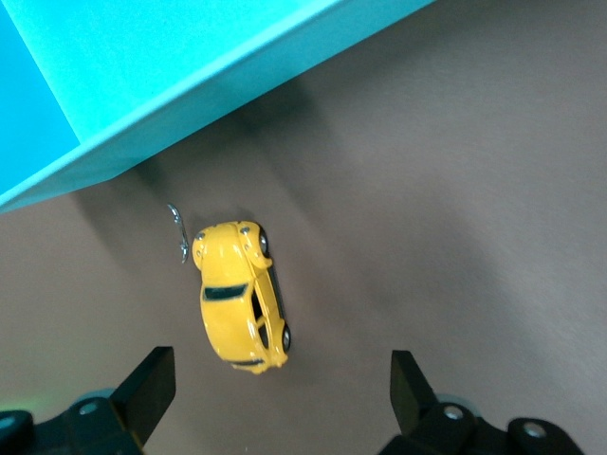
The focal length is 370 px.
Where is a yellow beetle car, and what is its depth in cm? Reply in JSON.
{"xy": [241, 302], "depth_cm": 22.1}
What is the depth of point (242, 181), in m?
0.237
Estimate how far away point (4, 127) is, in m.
0.197
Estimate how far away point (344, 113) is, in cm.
21.1
